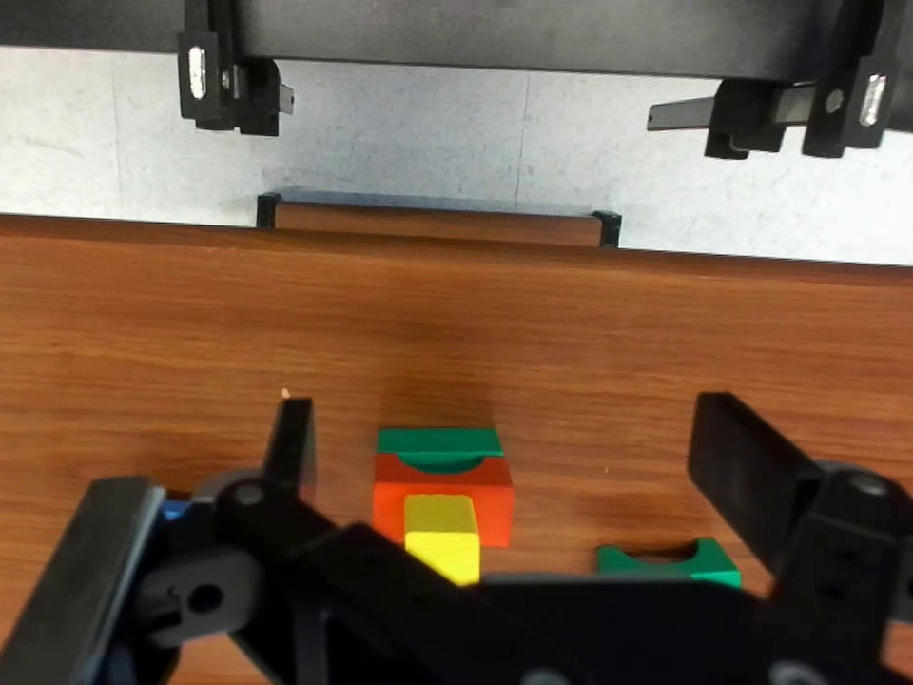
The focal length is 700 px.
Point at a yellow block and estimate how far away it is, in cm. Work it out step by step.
Pixel: (440, 519)
Edges: (404, 539), (479, 539)
Size in pixels = 479 - 404 = 75 px
Actual size ≈ 2.9 cm
Depth = focal length · actual size / size in pixels = 700 · 2.9 / 75 = 27.1 cm
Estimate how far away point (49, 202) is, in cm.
109.3
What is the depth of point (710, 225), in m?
1.012
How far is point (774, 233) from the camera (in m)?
1.010
